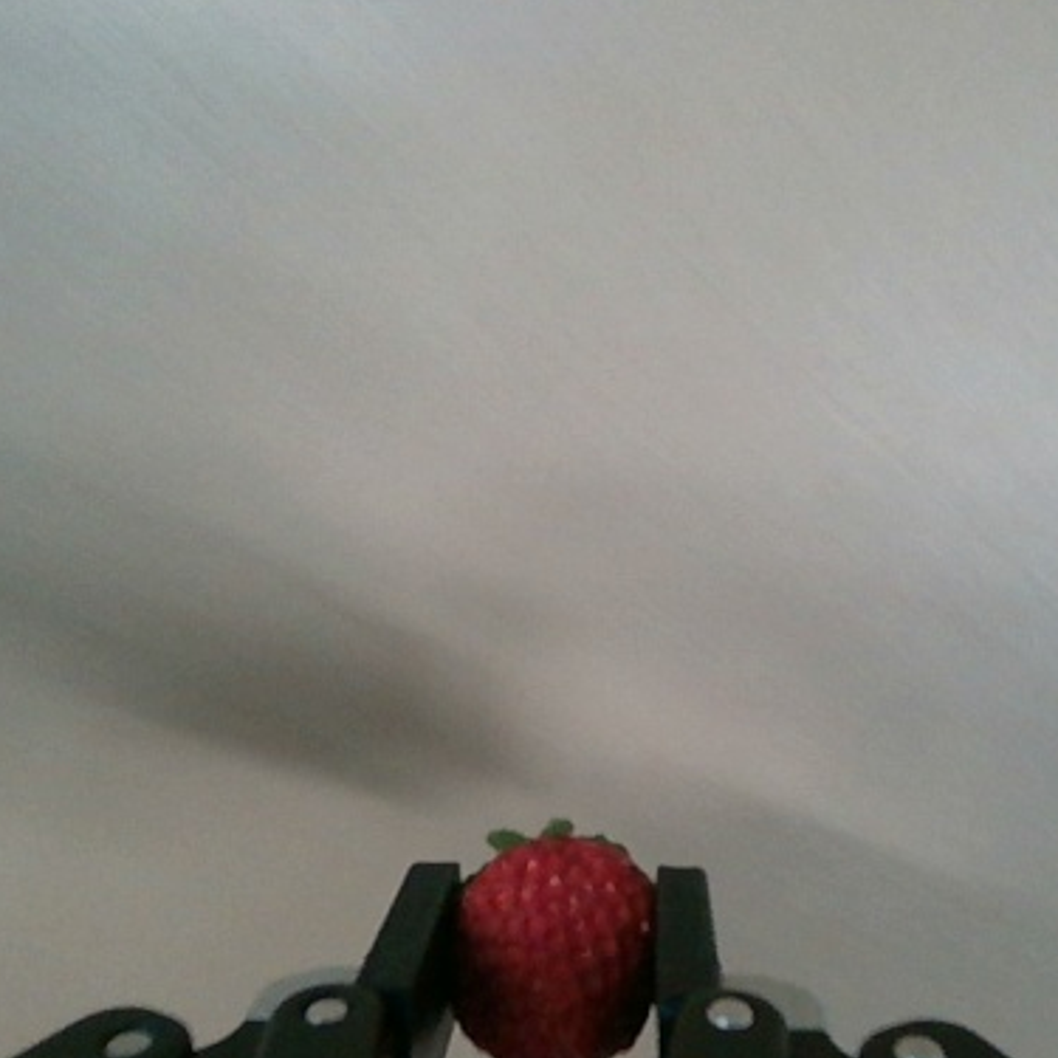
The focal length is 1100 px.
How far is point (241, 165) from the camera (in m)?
0.185
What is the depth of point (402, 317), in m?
0.191
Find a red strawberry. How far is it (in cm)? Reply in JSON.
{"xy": [554, 921], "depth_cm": 13.6}
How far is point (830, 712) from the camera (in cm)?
21.2
